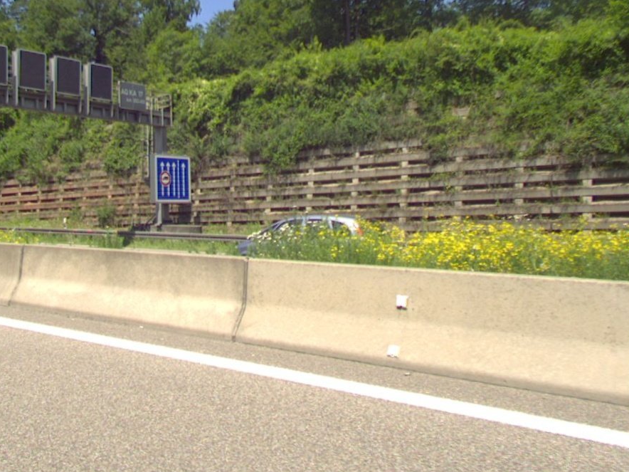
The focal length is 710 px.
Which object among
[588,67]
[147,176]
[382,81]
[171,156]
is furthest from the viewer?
[171,156]

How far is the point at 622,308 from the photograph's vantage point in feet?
18.0

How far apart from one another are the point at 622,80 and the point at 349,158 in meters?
11.2

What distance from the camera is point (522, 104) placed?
1153 inches

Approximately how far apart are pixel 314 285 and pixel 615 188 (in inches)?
910

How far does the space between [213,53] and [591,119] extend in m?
46.0

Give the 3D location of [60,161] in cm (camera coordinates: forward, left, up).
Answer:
(4499, 1682, 472)

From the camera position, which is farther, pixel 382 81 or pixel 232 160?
pixel 232 160

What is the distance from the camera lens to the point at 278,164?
35250mm

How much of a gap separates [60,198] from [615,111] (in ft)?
105

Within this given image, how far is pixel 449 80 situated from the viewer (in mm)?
31421

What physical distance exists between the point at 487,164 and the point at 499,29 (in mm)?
6012

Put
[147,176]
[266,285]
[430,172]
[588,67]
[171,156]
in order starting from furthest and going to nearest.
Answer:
1. [171,156]
2. [147,176]
3. [430,172]
4. [588,67]
5. [266,285]

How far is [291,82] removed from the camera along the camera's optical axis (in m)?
36.0

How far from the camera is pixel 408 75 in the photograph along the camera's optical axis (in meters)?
32.3

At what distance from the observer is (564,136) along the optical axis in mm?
28185

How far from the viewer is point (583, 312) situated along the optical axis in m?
5.65

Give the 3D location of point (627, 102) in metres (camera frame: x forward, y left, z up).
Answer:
(27.41, -11.10, 4.73)

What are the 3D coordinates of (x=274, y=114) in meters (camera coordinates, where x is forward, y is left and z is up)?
(36.18, 2.11, 6.05)

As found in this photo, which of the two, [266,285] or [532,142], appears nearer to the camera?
[266,285]

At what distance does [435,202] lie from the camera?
30998 millimetres

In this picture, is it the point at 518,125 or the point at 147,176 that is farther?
the point at 147,176

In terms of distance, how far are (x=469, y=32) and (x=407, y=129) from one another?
4.79m
